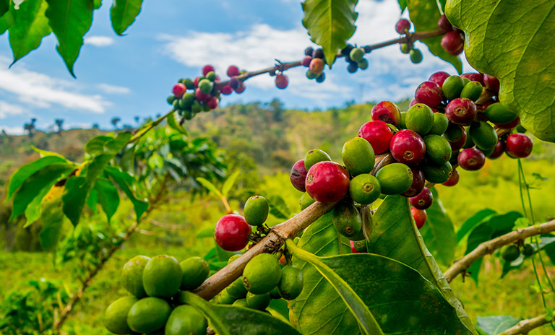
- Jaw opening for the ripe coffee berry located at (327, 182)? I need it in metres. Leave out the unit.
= 0.015
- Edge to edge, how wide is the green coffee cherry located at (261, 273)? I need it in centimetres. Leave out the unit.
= 1.2
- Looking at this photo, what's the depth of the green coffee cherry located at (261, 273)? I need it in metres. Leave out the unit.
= 0.134
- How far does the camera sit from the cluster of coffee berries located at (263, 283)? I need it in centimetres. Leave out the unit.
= 13.3
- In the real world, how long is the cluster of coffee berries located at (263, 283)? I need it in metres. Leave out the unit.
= 0.031
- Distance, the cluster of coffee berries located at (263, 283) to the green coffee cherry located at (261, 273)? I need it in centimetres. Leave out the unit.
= 0.3
